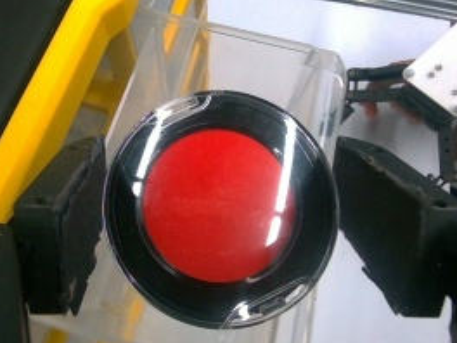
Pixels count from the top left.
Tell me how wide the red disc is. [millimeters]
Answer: 34
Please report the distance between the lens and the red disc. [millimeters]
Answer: 83
